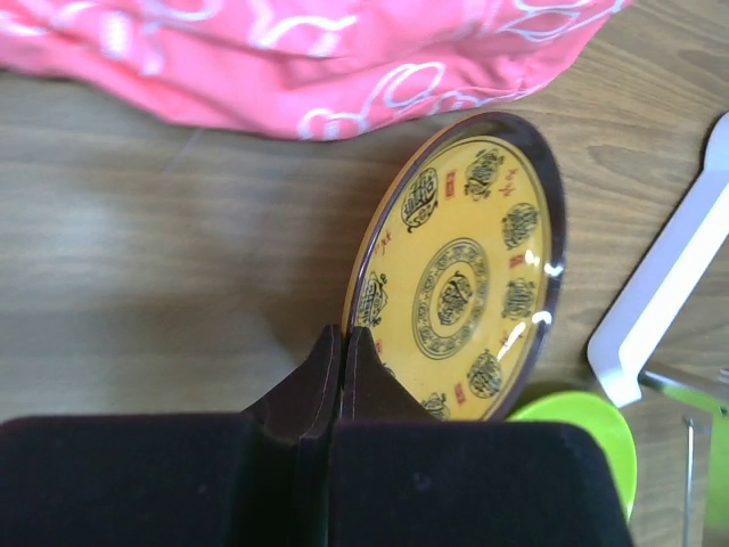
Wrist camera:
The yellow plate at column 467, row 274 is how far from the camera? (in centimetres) Close to 20.0 centimetres.
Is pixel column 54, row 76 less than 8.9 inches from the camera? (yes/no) Yes
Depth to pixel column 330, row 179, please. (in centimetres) It's roughly 18.4 centimetres from the lens.
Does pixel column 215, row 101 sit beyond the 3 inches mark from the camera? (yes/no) Yes
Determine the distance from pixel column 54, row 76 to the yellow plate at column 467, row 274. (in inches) Estimated: 6.6 inches.
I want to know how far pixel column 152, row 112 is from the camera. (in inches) Its depth is about 5.6 inches.
